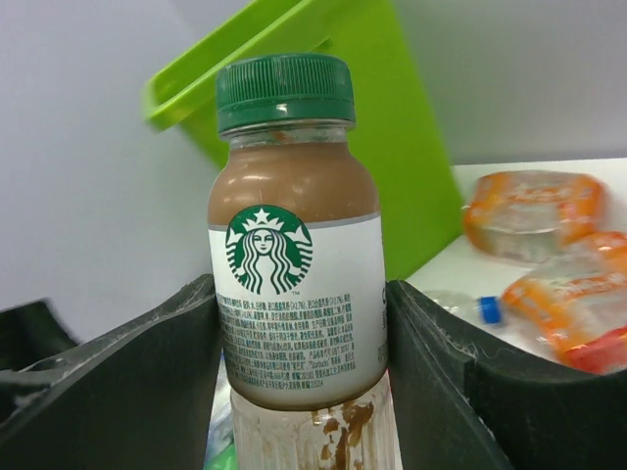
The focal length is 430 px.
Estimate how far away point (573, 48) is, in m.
0.498
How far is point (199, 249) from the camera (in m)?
0.887
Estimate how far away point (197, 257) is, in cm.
88.3
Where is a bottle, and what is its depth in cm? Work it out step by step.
Pixel: (293, 198)
Edges: (278, 55), (311, 409)
Size in the image = √((311 - 278)² + (409 - 55)²) = 356 px
Physical size ≈ 8.2 cm
Distance from the camera = focal length · physical size / size in the image = 430 · 8.2 / 356 = 9.9 cm
